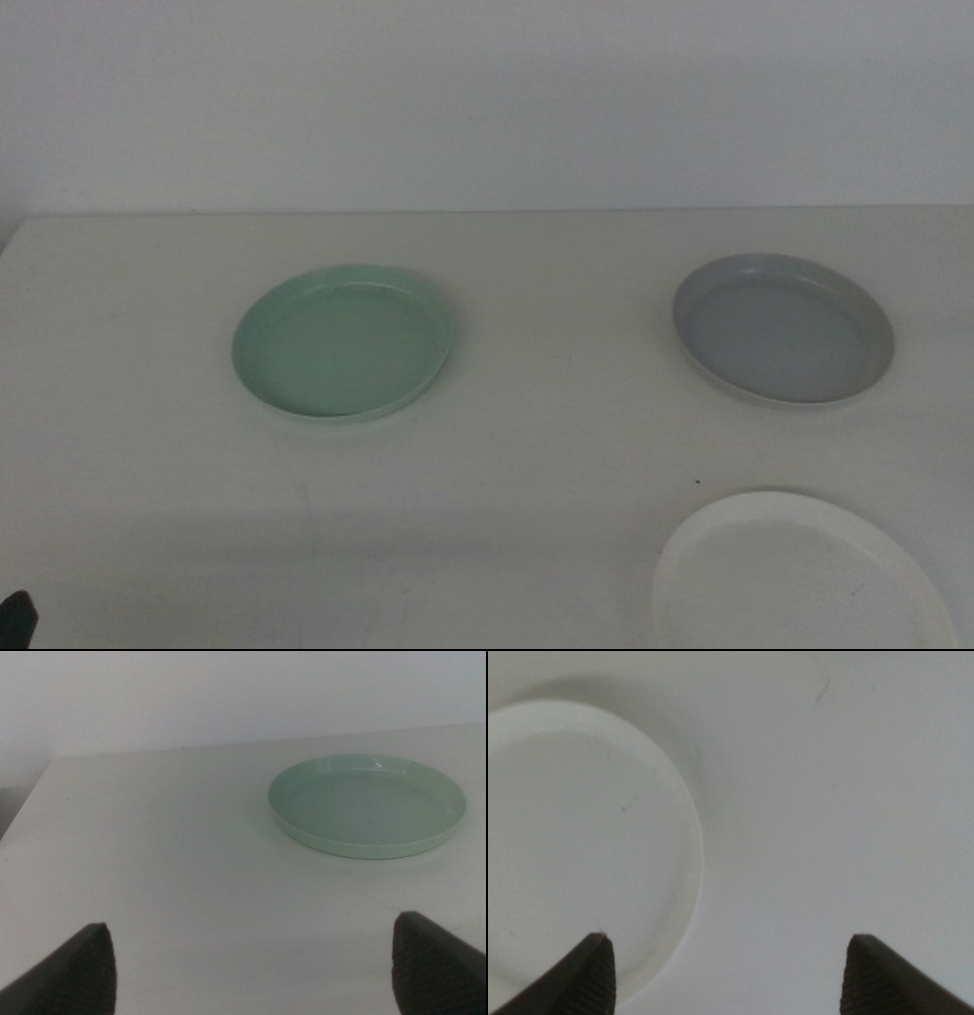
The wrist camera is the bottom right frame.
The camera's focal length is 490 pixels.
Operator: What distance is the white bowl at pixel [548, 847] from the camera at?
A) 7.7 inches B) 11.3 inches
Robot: B)
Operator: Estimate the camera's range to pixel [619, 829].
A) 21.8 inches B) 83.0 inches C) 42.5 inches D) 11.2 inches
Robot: D)
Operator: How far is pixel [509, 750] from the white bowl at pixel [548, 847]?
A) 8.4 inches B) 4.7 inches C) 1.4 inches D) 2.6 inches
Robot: D)
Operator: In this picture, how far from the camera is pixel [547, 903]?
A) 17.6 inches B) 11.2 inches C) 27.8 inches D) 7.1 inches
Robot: B)
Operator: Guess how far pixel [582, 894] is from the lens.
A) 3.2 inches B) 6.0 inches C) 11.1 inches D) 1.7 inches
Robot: C)
